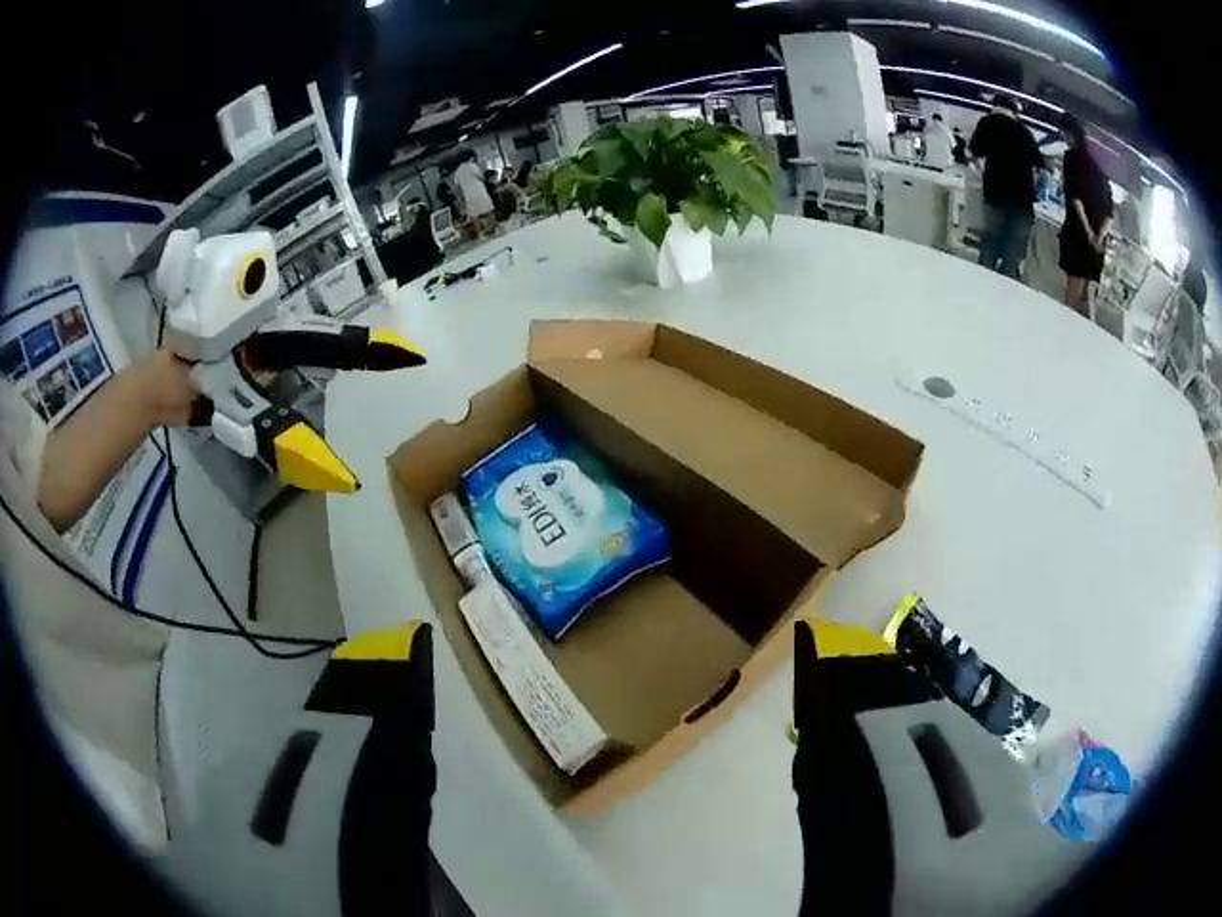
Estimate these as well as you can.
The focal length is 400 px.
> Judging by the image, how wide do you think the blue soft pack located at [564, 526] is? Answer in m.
Roughly 0.104 metres.
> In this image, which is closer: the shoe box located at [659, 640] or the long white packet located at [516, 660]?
The long white packet.
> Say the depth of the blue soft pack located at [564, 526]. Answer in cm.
Roughly 27.8 centimetres.
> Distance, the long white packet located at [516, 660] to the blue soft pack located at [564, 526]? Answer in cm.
Roughly 11.2 centimetres.
